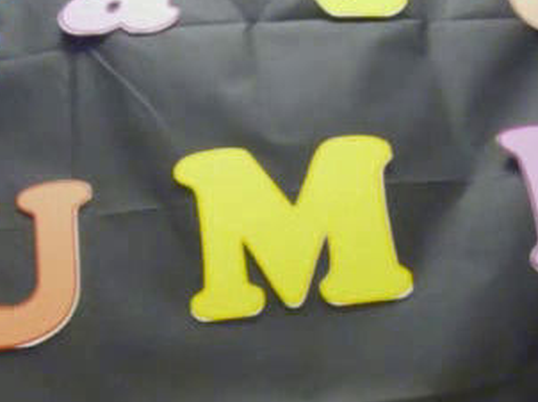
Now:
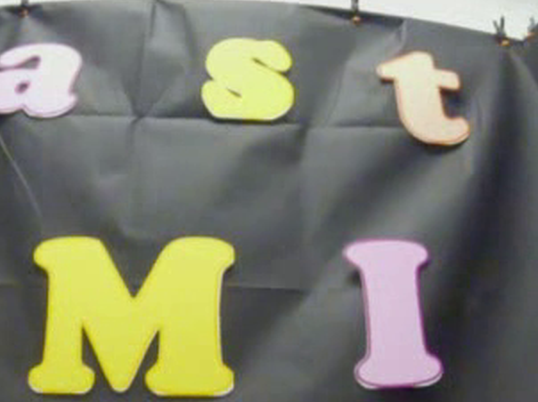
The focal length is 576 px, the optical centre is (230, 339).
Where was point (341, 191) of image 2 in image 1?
[476, 81]
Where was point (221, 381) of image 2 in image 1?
[401, 282]
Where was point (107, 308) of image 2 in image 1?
[267, 219]
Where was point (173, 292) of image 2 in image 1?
[335, 194]
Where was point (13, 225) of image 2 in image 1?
[140, 146]
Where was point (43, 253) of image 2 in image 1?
[184, 170]
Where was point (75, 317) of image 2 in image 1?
[233, 234]
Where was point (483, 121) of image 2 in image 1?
out of view
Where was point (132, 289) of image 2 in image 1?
[290, 196]
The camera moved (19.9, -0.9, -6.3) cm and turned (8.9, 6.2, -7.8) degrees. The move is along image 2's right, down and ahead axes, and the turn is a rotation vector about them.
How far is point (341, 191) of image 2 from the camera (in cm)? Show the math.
In image 1: (476, 81)
Lens distortion: too large to triangulate
Estimated depth ≈ 107.2 cm
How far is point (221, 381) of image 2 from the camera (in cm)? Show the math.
In image 1: (401, 282)
Lens distortion: too large to triangulate
Estimated depth ≈ 98.6 cm
